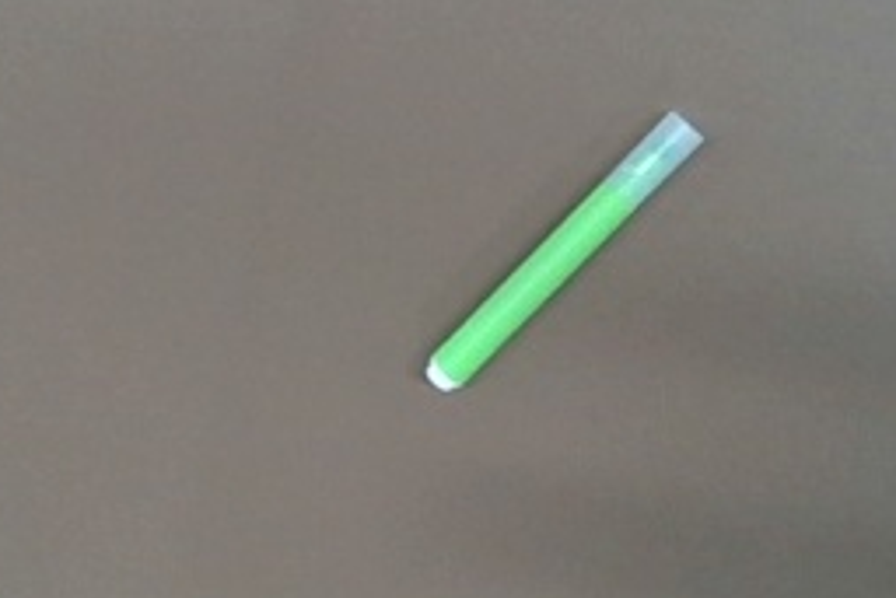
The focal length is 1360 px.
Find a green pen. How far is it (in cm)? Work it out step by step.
Position in the image: (670, 148)
Edge pixels: (433, 384), (688, 124)
Span in the image = √((688 − 433)² + (384 − 124)²) = 364 px
Real span ≈ 13.2 cm
Distance = focal length × real span ÷ span in the image = 1360 × 13.2 ÷ 364 = 49.3 cm
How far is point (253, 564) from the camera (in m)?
0.549
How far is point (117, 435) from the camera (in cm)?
54.0
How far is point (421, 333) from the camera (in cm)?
51.5
